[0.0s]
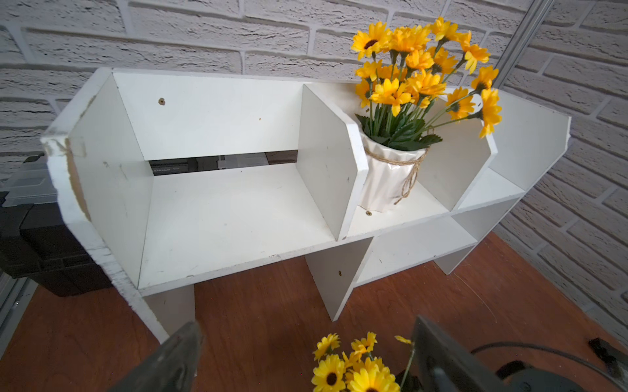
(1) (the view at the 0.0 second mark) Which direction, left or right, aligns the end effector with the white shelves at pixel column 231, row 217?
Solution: left
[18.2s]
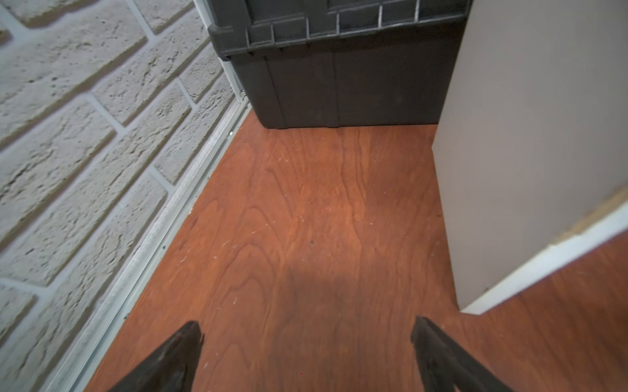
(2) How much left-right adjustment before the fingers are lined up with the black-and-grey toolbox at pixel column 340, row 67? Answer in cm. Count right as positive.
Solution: 2.9
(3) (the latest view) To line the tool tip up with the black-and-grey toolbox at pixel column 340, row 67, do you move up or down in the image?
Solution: up
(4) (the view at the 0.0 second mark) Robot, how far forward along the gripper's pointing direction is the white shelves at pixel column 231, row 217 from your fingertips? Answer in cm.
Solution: 14.5
